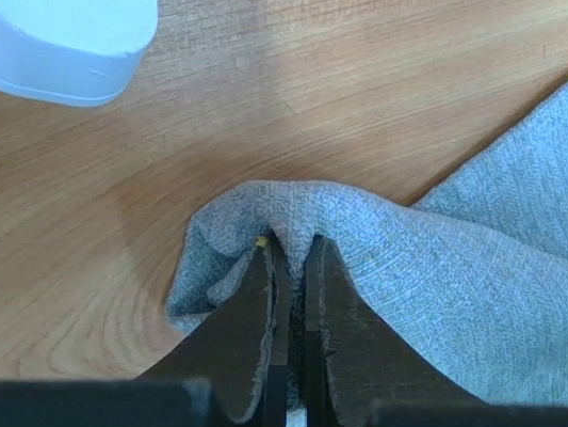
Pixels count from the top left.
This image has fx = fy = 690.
(1) Note to self: check how much farther point <150, 203> is from the camera than point <246, 385>.
Solution: 3 inches
(2) From where this photo was taken, how far away is the grey napkin at <523, 273>?
Solution: 7 inches
(3) From where the camera stands, is point <173, 104> or point <473, 270> closer?
Solution: point <173, 104>
(4) Camera distance of point <95, 193>?
Solution: 6 inches
(5) Give the 3D distance separating point <246, 385> and the grey napkin at <523, 273>.
Solution: 5 inches
(6) Tell me how far into the scene point <149, 29> sits, measured from the camera.
Solution: 4 inches
(7) Let me check the distance from point <173, 104> to point <473, 270>.
Solution: 3 inches
(8) From where this photo was taken, how far away is point <212, 256>?
Solution: 6 inches
